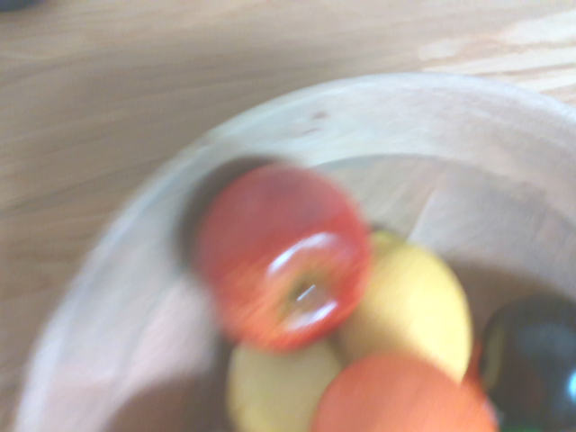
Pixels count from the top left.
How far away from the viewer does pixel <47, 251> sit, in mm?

Somewhere near 352 mm.

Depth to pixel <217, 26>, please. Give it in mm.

Roughly 370 mm.

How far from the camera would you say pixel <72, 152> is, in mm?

Approximately 359 mm.

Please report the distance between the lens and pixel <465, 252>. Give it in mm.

331 mm or so.

